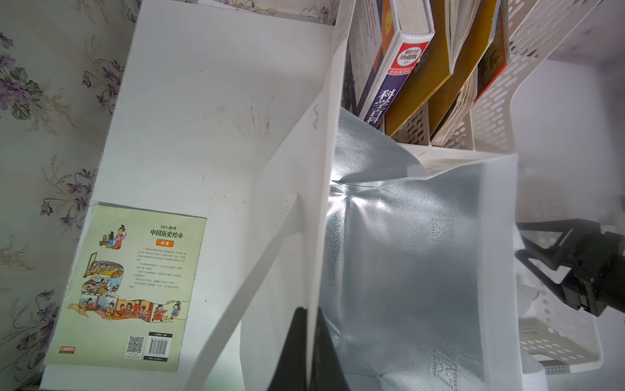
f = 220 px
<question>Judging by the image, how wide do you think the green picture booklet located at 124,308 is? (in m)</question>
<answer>approx. 0.195 m</answer>
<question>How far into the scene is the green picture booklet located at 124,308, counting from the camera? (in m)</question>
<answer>approx. 0.358 m</answer>
